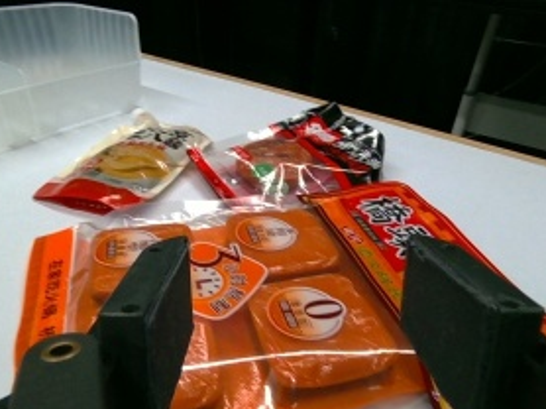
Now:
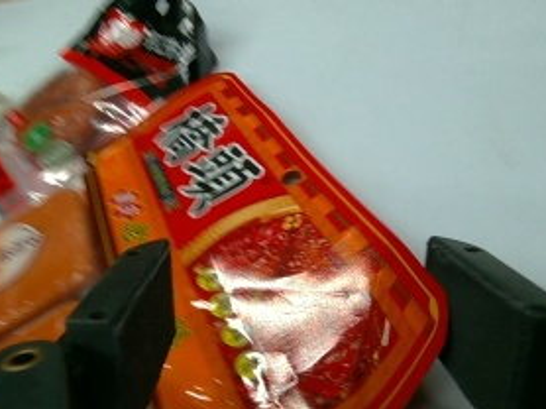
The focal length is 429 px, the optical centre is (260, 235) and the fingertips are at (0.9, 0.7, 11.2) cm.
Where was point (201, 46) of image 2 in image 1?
[382, 162]
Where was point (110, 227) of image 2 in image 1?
[349, 243]
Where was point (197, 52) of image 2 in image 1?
[380, 164]
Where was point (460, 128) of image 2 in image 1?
out of view
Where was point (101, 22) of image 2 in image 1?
[304, 120]
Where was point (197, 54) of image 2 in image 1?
[380, 165]
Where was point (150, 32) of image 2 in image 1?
[345, 140]
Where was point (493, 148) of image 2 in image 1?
out of view
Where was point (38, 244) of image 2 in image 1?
[294, 234]
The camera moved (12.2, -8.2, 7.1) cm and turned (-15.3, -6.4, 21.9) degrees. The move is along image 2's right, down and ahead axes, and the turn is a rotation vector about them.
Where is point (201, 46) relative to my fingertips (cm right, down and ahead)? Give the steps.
Match in image 1: (382, 162)
Lens distortion: small
With the camera's turn undone = (382, 162) rotated by (15.3, 6.4, -21.9) degrees = (385, -25)
Parallax in x = 385 - 201 = 184 px
Pixels from centre = 385 - 260 = 125 px
Depth = (focal length * move right - pixels from centre * move ahead) / parallax = (429 * 12.2 - 125 * 7.1) / 184 = (5233.8 - 887.5) / 184 = 4346.3 / 184 = 23.6 cm
Right of the camera = (x - centre x) * depth / focal length = (201 - 260) * 23.6 / 429 = -3.2 cm
Down from the camera = (y - centre y) * depth / focal length = (46 - 235) * 23.6 / 429 = -10.4 cm
Offset = (right, down, depth) - fingertips = (-3.2, -10.4, 23.6) - (0.9, 0.7, 11.2) = (-4.1, -11.1, 12.4) cm
Between the fingers? no
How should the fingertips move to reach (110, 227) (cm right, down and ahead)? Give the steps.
Match in image 1: (349, 243)
Lens distortion: small
With the camera's turn undone = (349, 243) rotated by (15.3, 6.4, -21.9) degrees = (378, 81)
Parallax in x = 378 - 110 = 268 px
Pixels from centre = 378 - 260 = 118 px
Depth = (focal length * move right - pixels from centre * move ahead) / parallax = (429 * 12.2 - 118 * 7.1) / 268 = (5233.8 - 837.8) / 268 = 4396 / 268 = 16.4 cm
Right of the camera = (x - centre x) * depth / focal length = (110 - 260) * 16.4 / 429 = -5.7 cm
Down from the camera = (y - centre y) * depth / focal length = (227 - 235) * 16.4 / 429 = -0.3 cm
Offset = (right, down, depth) - fingertips = (-5.7, -0.3, 16.4) - (0.9, 0.7, 11.2) = (-6.6, -1.0, 5.2) cm
Between the fingers? no
